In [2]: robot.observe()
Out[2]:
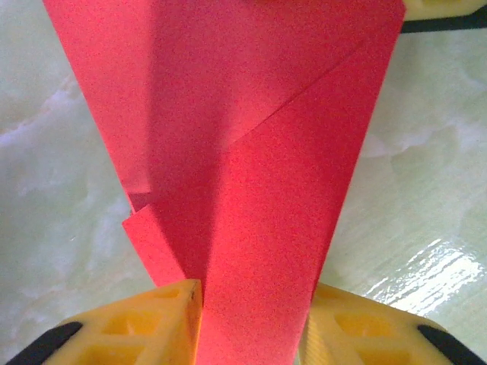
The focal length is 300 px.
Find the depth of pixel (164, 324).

6.4 centimeters.

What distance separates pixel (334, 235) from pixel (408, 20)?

6.5 centimeters.

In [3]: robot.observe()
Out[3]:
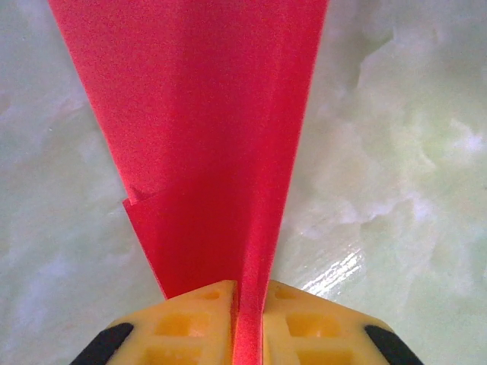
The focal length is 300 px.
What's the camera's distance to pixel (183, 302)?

7.4 centimeters.

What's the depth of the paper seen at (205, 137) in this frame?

9.7 centimeters.

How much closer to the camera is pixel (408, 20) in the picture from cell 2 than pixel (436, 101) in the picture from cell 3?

4.7 centimeters.

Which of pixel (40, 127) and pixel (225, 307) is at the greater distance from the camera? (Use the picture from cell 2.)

Pixel (40, 127).

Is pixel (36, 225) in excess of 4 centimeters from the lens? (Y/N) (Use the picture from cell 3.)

Y.

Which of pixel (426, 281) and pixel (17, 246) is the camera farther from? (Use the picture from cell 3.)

Pixel (426, 281).

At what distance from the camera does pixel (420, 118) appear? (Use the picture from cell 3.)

11.5 centimeters.

